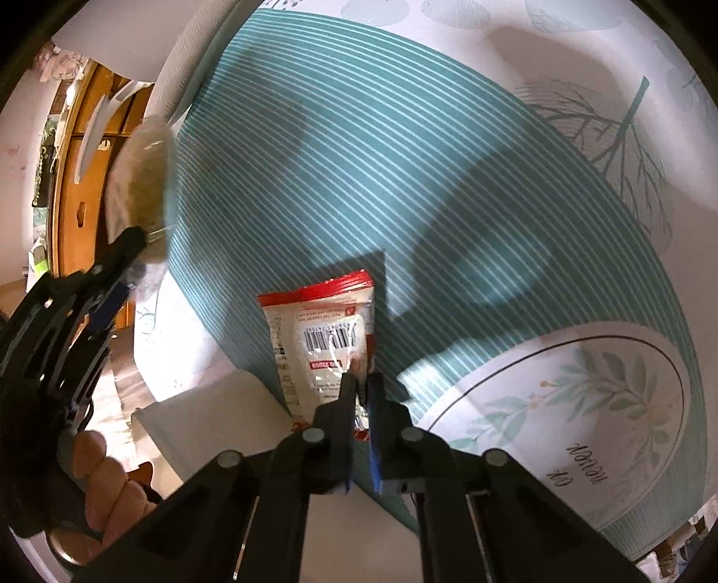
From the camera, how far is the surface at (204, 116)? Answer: 13.2cm.
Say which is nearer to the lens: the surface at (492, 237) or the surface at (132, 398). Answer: The surface at (492, 237).
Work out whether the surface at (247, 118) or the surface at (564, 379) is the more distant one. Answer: The surface at (247, 118).
